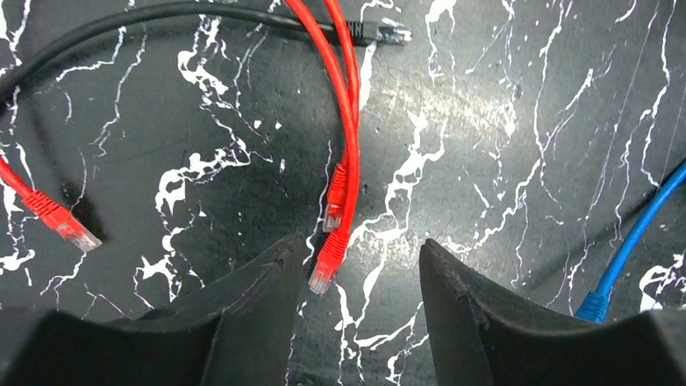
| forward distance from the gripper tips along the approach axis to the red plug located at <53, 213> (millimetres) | 49 |
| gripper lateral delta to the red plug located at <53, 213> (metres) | 0.176 left |
